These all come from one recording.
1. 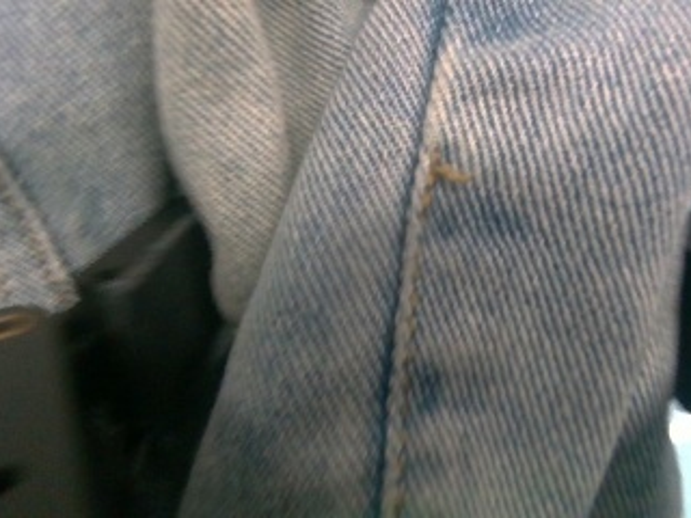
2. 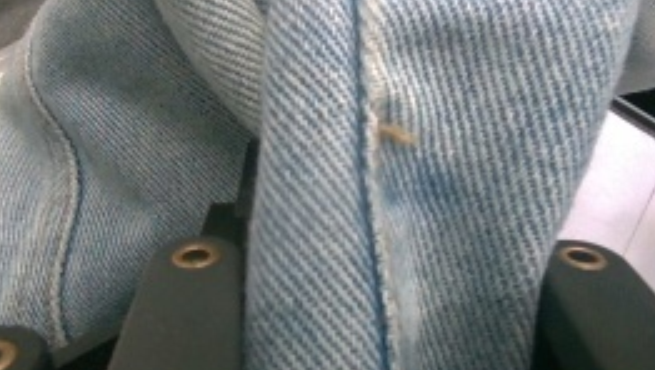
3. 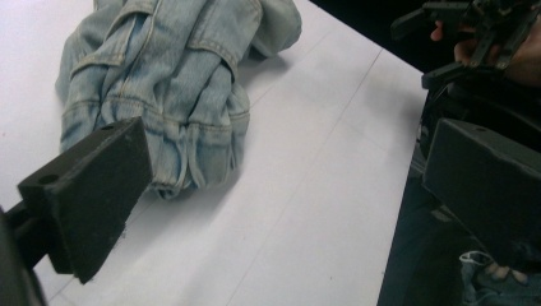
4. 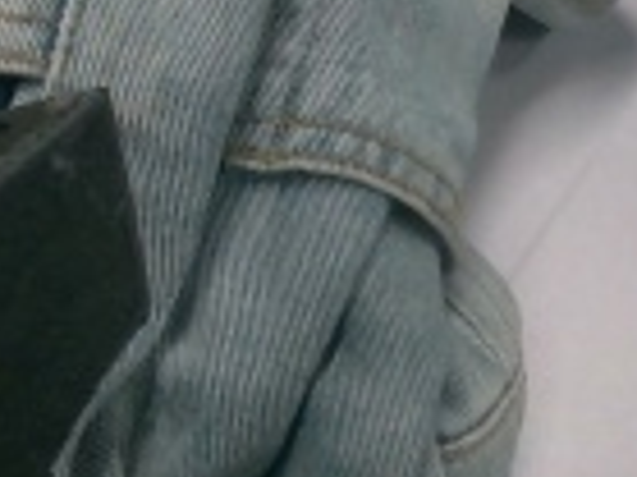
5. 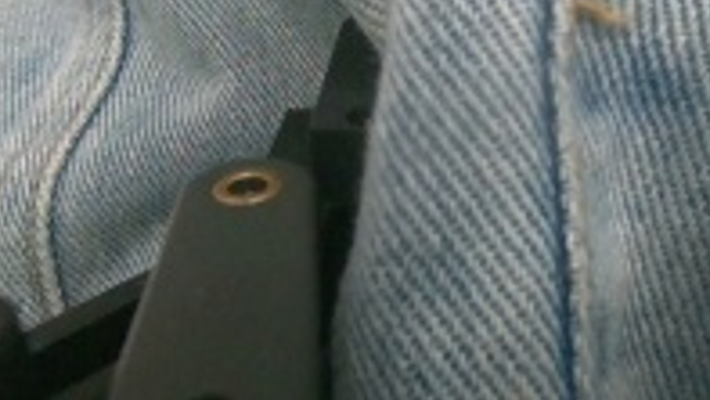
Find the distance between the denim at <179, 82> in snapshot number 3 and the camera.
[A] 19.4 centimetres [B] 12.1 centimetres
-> [A] 19.4 centimetres
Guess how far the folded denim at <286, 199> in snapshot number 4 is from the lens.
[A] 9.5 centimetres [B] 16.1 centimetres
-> [B] 16.1 centimetres
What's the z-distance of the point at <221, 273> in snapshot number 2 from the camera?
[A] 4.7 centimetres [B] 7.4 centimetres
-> [B] 7.4 centimetres
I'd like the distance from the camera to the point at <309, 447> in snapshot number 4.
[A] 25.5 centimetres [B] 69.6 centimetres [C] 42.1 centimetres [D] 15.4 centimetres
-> [D] 15.4 centimetres
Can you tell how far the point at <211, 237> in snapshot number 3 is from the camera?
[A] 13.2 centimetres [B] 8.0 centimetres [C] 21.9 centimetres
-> [C] 21.9 centimetres
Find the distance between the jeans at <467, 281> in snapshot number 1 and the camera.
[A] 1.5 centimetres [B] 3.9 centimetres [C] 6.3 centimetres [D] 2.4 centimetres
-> [C] 6.3 centimetres
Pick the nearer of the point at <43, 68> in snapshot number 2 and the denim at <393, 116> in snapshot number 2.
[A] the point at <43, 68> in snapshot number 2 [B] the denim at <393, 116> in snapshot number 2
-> [B] the denim at <393, 116> in snapshot number 2
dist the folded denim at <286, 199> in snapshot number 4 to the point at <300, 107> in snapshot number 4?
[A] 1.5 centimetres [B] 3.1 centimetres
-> [A] 1.5 centimetres
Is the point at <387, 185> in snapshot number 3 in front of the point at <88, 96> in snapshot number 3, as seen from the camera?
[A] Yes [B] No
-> [B] No
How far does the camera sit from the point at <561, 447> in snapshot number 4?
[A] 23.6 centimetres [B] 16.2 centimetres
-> [A] 23.6 centimetres
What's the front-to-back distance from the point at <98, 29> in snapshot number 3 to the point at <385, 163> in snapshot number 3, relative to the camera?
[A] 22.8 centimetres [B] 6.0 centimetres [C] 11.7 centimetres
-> [C] 11.7 centimetres
